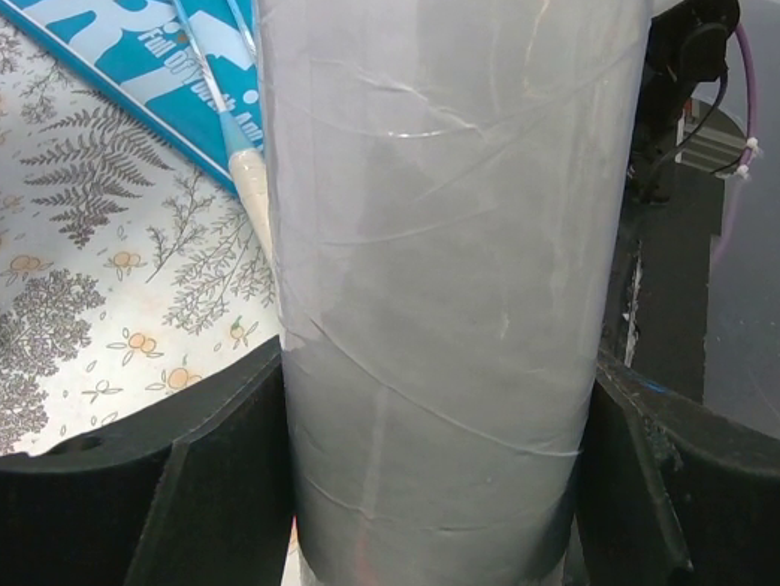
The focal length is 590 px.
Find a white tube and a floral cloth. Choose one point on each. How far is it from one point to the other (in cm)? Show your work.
White tube: pixel (450, 48), depth ≈ 7.2 cm
Floral cloth: pixel (132, 284), depth ≈ 37.1 cm
Difference across the image ≈ 20.1 cm
Depth difference = 37.1 - 7.2 = 29.9 cm
Distance = √(difference across the image² + depth difference²) = √(20.1² + 29.9²) = 36.0 cm
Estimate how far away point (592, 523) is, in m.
0.113
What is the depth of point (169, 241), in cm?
39.0
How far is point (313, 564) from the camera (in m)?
0.117
